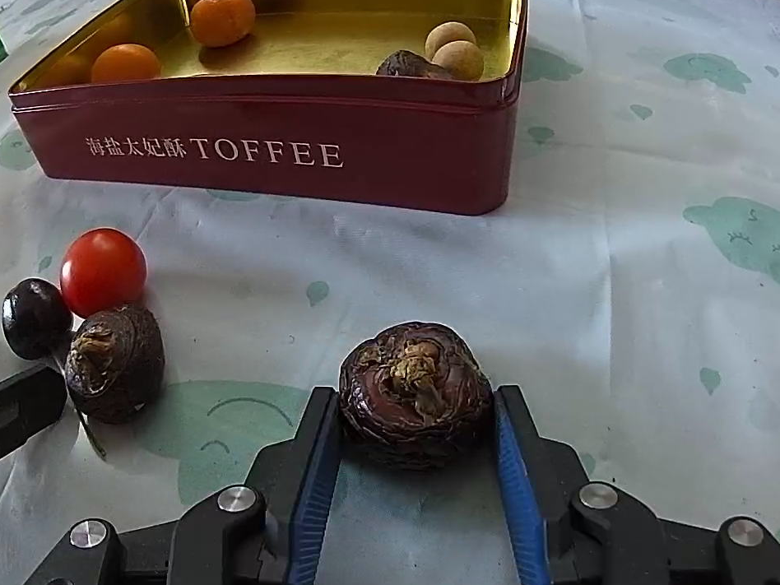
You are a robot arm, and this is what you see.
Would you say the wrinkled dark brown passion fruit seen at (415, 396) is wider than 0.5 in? Yes
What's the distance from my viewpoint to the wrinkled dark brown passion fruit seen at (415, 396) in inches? Roughly 4.3 in.
